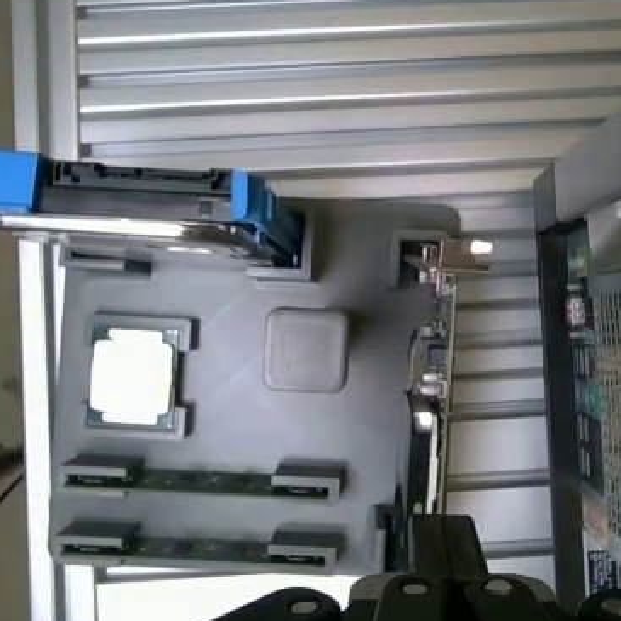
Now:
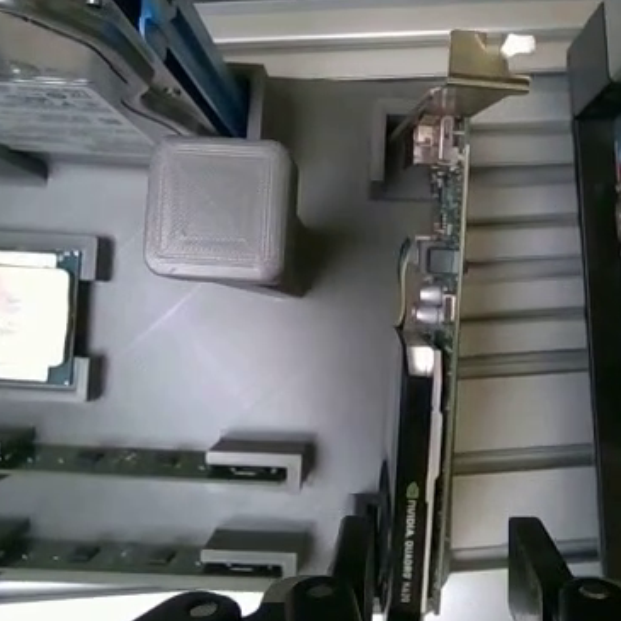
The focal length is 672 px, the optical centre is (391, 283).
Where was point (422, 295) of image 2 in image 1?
[425, 377]
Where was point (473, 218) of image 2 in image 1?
[464, 302]
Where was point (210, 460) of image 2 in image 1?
[274, 482]
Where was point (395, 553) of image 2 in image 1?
[406, 548]
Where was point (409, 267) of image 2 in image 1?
[416, 354]
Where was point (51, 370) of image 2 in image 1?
[159, 417]
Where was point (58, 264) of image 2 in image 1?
[163, 340]
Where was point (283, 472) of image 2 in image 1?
[325, 490]
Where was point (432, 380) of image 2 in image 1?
[431, 436]
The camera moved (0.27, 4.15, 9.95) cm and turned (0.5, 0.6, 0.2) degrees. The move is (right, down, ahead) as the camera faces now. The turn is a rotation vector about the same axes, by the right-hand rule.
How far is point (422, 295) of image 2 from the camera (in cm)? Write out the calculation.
Match in image 1: (425, 377)
Lens distortion: small
With the camera's turn undone = (425, 377) rotated by (-0.5, -0.6, -0.2) degrees = (418, 383)
Disparity in y = 383 - 295 = 88 px
Pixels from centre = 383 - 283 = 100 px
Depth = (focal length * move down - pixels from centre * move ahead) / disparity = (672 * 4.15 - 100 * 9.95) / 88 = (2788.8 - 995) / 88 = 1793.8 / 88 = 20.4 cm
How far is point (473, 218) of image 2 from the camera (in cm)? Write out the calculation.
Match in image 1: (464, 302)
Lens distortion: small
With the camera's turn undone = (464, 302) rotated by (-0.5, -0.6, -0.2) degrees = (457, 308)
Disparity in y = 308 - 218 = 90 px
Pixels from centre = 308 - 283 = 25 px
Depth = (focal length * move down - pixels from centre * move ahead) / disparity = (672 * 4.15 - 25 * 9.95) / 90 = (2788.8 - 248.75) / 90 = 2540.05 / 90 = 28.2 cm
